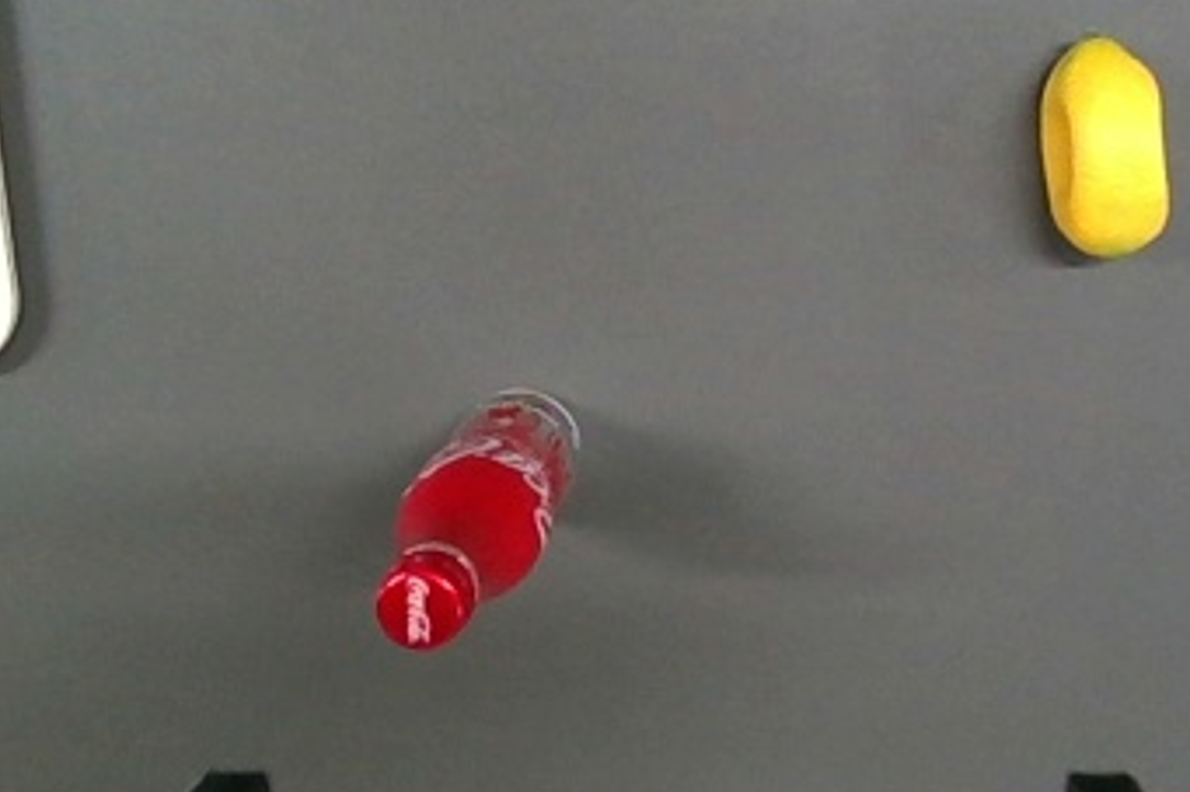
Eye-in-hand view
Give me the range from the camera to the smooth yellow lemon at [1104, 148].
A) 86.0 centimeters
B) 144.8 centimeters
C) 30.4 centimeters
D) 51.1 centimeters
D
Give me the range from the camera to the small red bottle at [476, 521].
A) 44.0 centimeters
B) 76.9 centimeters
A
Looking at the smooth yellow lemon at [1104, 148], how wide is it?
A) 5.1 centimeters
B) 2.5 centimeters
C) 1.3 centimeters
A
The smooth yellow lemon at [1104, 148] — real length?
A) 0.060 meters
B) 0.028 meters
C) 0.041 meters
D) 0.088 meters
D
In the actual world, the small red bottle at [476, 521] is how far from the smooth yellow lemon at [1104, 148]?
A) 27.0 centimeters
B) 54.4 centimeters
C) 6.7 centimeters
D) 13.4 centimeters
A
